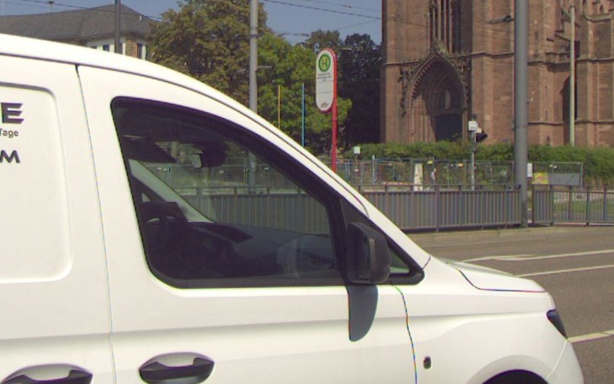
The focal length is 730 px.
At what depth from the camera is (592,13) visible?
7568 cm

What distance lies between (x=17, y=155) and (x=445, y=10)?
75218 mm

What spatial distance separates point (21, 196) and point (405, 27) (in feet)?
251

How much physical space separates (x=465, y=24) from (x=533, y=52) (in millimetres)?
8298

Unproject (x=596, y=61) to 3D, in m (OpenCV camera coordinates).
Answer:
(27.00, -12.16, 75.43)

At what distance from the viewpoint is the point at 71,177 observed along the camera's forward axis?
6.16ft

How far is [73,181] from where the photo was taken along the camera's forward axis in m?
1.82

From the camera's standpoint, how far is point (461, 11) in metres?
72.1

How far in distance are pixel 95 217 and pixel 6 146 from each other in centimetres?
128

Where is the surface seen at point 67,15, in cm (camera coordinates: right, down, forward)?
(-63, -45, 185)

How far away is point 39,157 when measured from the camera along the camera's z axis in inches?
72.1

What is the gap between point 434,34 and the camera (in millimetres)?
73816

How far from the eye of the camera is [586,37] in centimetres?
7587

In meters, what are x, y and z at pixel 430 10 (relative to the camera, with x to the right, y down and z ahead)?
(11.92, -17.45, 75.39)

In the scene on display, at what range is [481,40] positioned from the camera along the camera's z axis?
69.7m

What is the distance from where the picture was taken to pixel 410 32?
247 ft
